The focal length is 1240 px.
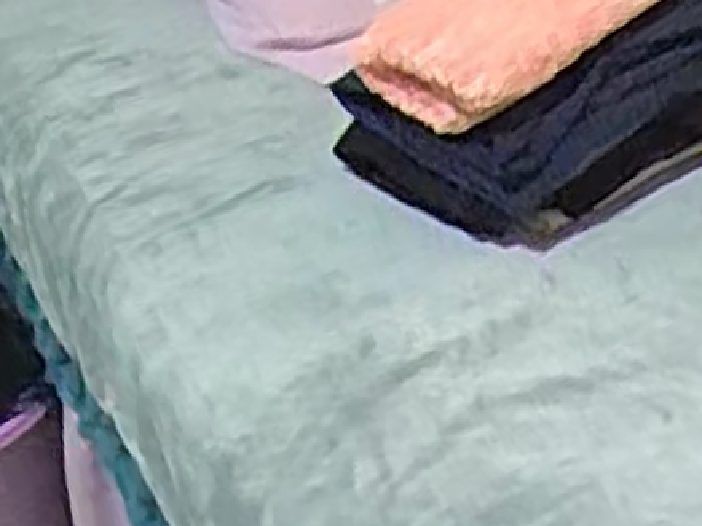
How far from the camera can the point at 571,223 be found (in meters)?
0.79

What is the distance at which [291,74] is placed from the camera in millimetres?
963

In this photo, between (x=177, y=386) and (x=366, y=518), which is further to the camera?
(x=177, y=386)

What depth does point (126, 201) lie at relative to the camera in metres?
0.87

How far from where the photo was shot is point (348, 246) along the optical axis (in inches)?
31.08

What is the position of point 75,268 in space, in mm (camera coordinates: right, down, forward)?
(-189, 4, 848)

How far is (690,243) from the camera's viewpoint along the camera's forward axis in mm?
770

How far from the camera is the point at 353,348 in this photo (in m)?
0.69

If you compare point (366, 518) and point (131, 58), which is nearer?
point (366, 518)

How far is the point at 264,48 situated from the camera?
3.297 feet

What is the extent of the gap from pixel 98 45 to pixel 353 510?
22.72 inches

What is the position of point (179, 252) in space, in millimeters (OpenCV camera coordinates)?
(-111, -7, 798)

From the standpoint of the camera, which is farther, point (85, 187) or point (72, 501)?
point (72, 501)

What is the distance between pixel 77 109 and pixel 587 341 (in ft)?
1.63

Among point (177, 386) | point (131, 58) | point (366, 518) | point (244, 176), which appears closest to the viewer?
point (366, 518)

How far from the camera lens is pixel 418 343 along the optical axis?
68.9 cm

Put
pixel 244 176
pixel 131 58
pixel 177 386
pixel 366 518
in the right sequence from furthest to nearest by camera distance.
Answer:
pixel 131 58 → pixel 244 176 → pixel 177 386 → pixel 366 518

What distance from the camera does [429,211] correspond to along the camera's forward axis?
806 mm

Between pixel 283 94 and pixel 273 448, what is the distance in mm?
378

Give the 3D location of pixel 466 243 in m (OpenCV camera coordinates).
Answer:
(0.073, -0.013, 0.779)

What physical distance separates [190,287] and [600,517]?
0.31 m

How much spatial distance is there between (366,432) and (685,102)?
33.5cm

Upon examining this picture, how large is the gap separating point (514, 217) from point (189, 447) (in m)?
0.25
